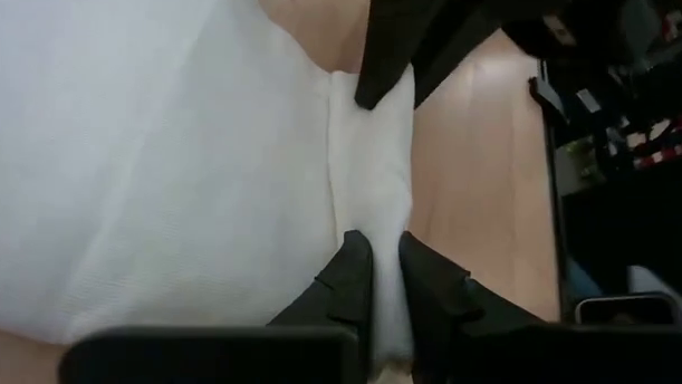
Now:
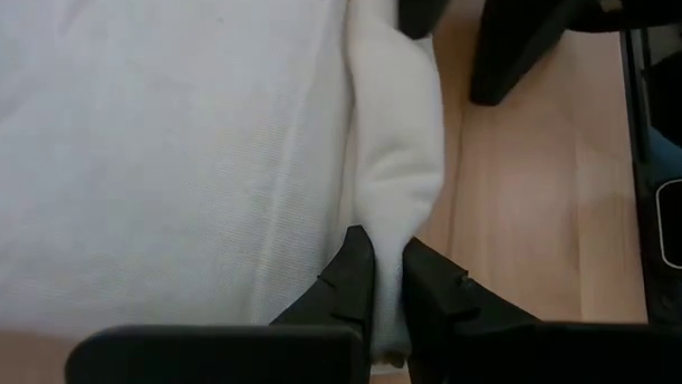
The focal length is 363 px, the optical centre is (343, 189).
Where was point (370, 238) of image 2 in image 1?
on the gripper
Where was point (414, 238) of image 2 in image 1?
on the gripper
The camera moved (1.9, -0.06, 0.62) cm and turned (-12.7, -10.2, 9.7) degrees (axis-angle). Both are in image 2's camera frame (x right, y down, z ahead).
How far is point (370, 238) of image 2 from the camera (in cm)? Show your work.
In image 1: it moves with the camera, so can't triangulate
Estimated depth: about 9.5 cm
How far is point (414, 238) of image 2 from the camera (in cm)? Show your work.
In image 1: it moves with the camera, so can't triangulate
Estimated depth: about 9.5 cm
